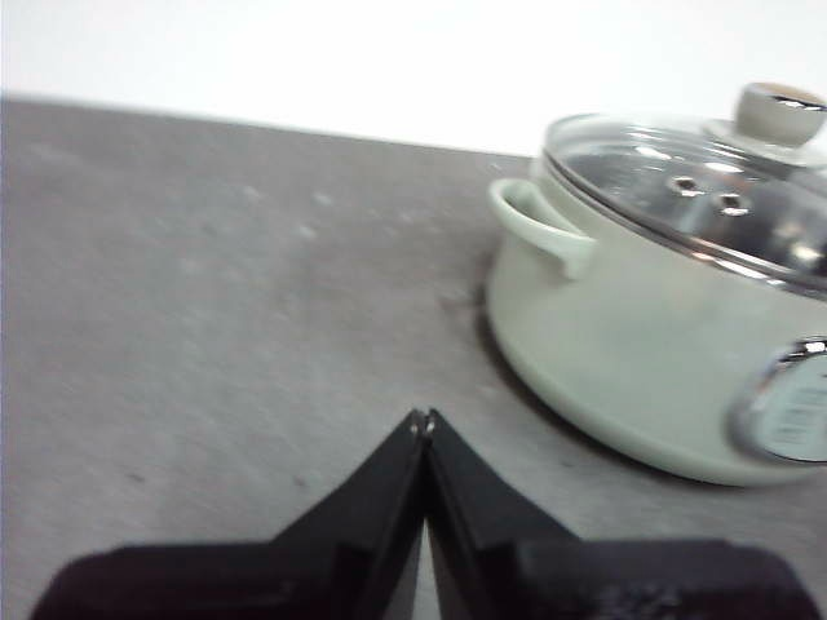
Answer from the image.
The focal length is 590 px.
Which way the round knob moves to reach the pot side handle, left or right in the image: left.
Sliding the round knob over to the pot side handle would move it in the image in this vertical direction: down.
